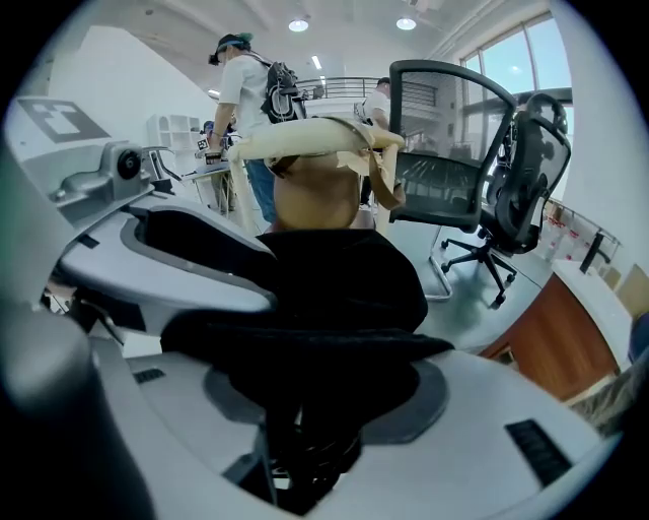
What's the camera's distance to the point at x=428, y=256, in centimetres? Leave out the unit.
104
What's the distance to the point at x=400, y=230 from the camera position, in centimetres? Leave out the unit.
134
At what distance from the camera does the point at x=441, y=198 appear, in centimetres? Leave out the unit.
52
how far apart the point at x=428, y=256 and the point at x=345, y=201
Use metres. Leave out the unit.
0.99
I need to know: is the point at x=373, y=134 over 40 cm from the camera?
no
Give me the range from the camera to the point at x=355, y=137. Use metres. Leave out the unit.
0.21
